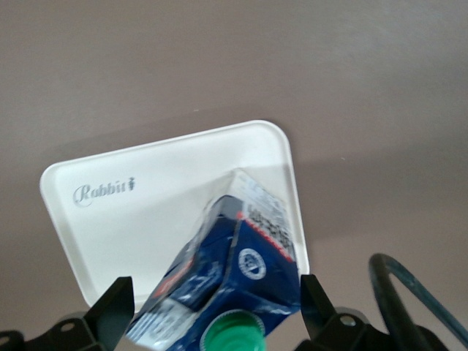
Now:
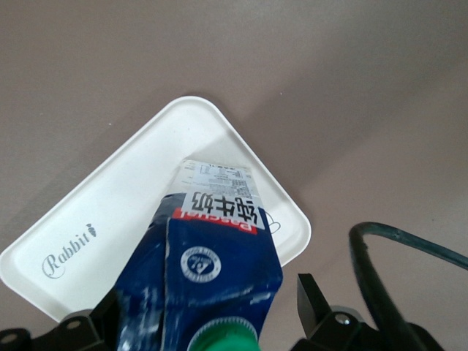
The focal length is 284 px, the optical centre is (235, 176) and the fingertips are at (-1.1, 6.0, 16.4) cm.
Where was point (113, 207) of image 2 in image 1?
[160, 175]
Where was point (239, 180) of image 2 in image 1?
[277, 210]
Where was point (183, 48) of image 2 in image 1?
[286, 84]
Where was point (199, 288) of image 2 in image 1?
[246, 280]
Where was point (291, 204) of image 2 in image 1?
[302, 248]
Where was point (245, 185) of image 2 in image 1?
[282, 217]
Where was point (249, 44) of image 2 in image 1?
[340, 108]
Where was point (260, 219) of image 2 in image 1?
[292, 252]
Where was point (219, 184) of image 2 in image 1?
[263, 206]
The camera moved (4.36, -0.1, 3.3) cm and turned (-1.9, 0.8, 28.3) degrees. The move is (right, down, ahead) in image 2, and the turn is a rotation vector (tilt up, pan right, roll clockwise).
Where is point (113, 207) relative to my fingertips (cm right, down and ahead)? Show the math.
In image 1: (160, 175)
Lens distortion: small
Corrected for the turn = (160, 175) rotated by (1.9, -0.8, -28.3) degrees = (162, 203)
Parallax in x = 162 - 113 = 49 px
Pixels from centre = 162 - 235 = -73 px
Depth = (focal length · move right - pixels from centre · move ahead) / parallax = (284 · 4.36 - (-73) · 3.3) / 49 = (1238.24 - (-240.9)) / 49 = 1479.14 / 49 = 30.2 cm
Right of the camera = (x - centre x) · depth / focal length = (113 - 235) · 30.2 / 284 = -13.0 cm
Down from the camera = (y - centre y) · depth / focal length = (207 - 176) · 30.2 / 284 = 3.3 cm
Offset = (right, down, depth) - fingertips = (-13.0, 3.3, 30.2) - (-1.1, 6.0, 16.4) = (-11.9, -2.7, 13.8) cm
Would the fingertips close on that exact spot? no
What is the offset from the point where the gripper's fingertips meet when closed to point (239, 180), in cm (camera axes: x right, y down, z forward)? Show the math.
In image 1: (277, 210)
Lens distortion: small
Corrected for the turn = (277, 210) rotated by (1.9, -0.8, -28.3) degrees = (282, 178)
Parallax in x = 282 - 239 = 43 px
Pixels from centre = 282 - 235 = 47 px
Depth = (focal length · move right - pixels from centre · move ahead) / parallax = (284 · 4.36 - 47 · 3.3) / 43 = (1238.24 - 155.1) / 43 = 1083.14 / 43 = 25.2 cm
Right of the camera = (x - centre x) · depth / focal length = (239 - 235) · 25.2 / 284 = 0.4 cm
Down from the camera = (y - centre y) · depth / focal length = (180 - 176) · 25.2 / 284 = 0.4 cm
Offset = (right, down, depth) - fingertips = (0.4, 0.4, 25.2) - (-1.1, 6.0, 16.4) = (1.5, -5.6, 8.8) cm
Would the fingertips close on that exact spot? no
